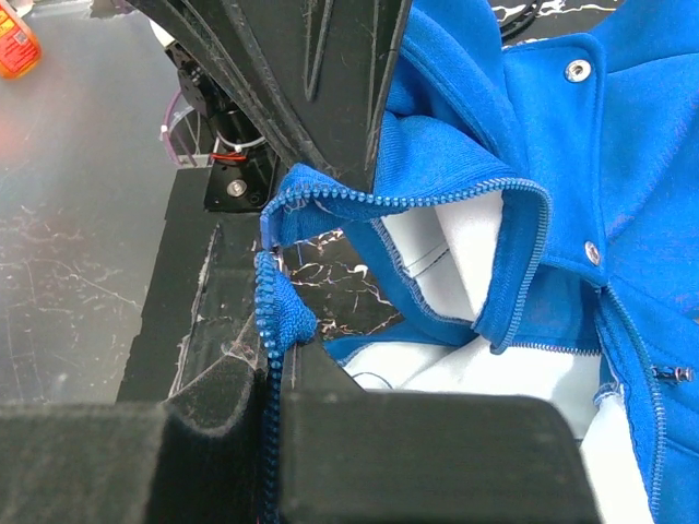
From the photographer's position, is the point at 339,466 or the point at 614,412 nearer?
the point at 339,466

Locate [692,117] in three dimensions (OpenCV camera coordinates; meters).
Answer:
(0.197, -0.083, 0.290)

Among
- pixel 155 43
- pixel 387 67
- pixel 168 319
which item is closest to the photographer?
pixel 387 67

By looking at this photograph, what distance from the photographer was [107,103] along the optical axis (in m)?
0.57

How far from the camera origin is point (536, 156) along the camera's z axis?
0.780ft

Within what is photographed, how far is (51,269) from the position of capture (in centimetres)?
46.6

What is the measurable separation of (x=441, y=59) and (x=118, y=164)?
46.4cm

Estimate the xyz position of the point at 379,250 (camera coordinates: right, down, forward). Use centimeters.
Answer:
(1.7, -0.7, 28.7)

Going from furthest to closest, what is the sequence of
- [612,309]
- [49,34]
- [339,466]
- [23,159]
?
1. [49,34]
2. [23,159]
3. [612,309]
4. [339,466]

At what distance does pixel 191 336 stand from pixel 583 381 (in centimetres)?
30.4

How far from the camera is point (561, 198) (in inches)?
9.32

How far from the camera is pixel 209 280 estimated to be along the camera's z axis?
433mm

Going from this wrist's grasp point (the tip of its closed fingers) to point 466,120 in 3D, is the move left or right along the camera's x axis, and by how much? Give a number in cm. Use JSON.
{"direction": "right", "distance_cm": 6.2}

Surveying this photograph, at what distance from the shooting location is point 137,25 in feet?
2.08

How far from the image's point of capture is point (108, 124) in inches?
21.76

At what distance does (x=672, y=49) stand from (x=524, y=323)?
191 millimetres

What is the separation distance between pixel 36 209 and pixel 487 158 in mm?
535

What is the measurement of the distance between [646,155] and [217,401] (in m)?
0.31

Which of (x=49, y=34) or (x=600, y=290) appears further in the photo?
(x=49, y=34)

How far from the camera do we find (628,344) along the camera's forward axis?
0.911 ft

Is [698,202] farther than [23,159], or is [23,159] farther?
[23,159]

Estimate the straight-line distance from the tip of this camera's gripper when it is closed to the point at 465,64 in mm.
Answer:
109

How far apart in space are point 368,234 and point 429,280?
0.159 ft

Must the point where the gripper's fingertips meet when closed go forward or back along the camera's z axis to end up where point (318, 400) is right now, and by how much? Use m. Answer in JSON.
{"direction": "back", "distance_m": 0.113}

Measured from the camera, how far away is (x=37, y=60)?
63.4 cm

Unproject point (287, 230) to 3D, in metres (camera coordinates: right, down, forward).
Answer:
(-0.018, -0.009, 0.138)

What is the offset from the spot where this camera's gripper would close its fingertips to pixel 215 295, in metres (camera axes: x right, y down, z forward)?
(-0.102, 0.011, 0.277)
